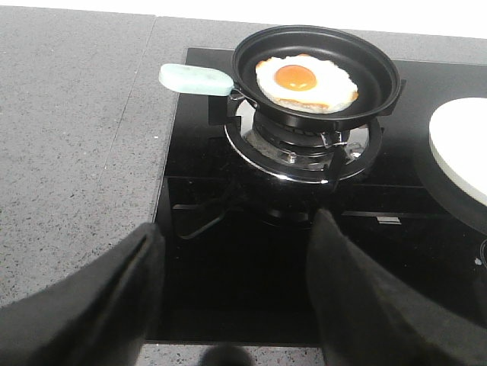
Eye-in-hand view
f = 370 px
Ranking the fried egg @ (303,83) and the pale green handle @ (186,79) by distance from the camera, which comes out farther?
the fried egg

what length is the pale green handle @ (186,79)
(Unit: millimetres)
approx. 62 mm

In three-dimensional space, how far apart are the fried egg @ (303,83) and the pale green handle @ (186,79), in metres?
approx. 0.13 m

